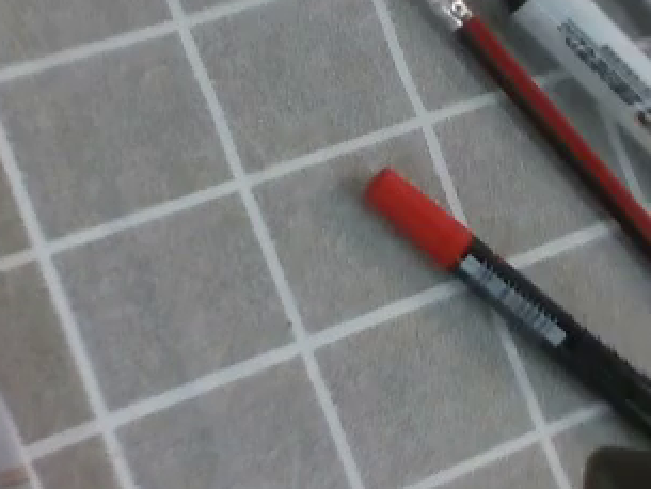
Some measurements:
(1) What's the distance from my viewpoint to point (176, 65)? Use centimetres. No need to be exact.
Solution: Seen from the camera, point (176, 65) lies at a depth of 29 centimetres.
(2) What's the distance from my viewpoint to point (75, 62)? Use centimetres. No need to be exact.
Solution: Seen from the camera, point (75, 62) lies at a depth of 28 centimetres.
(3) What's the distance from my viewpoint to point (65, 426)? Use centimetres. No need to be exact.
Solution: Seen from the camera, point (65, 426) lies at a depth of 27 centimetres.
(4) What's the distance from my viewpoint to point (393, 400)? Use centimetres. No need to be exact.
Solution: Seen from the camera, point (393, 400) lies at a depth of 29 centimetres.
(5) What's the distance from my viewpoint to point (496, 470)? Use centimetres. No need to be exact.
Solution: Seen from the camera, point (496, 470) lies at a depth of 30 centimetres.
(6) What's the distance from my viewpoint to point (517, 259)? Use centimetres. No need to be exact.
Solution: Seen from the camera, point (517, 259) lies at a depth of 31 centimetres.
